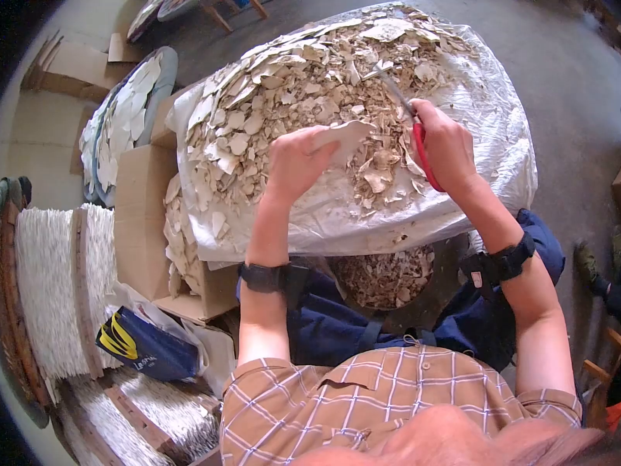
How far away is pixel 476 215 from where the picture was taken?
0.219 m

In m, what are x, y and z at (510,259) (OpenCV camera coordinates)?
(0.223, 0.026, 0.198)

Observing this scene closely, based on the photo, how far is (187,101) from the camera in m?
0.622

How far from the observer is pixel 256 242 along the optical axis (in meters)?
0.297

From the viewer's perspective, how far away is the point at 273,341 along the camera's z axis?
301 millimetres

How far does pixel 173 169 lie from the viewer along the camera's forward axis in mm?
845

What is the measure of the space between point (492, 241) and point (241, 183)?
1.676 ft

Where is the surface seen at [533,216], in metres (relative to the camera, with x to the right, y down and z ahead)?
(0.387, -0.038, 0.281)

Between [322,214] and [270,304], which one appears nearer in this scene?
[270,304]

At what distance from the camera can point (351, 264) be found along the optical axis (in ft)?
2.265

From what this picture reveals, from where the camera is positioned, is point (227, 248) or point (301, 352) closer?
point (301, 352)

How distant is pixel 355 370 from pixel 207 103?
0.713 meters

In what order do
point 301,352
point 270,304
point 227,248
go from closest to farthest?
point 270,304, point 301,352, point 227,248

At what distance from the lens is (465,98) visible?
0.350m

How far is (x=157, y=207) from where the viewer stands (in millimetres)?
789

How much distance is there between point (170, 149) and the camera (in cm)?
83.6

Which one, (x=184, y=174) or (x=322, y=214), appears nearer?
(x=322, y=214)

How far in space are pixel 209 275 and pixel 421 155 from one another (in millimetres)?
589

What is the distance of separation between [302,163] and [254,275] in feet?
0.515

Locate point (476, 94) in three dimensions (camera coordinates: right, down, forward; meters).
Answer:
(0.326, -0.293, 0.338)

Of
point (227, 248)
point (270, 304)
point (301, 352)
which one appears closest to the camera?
point (270, 304)

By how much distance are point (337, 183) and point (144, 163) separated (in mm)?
770

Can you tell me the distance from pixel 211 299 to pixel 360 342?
430mm
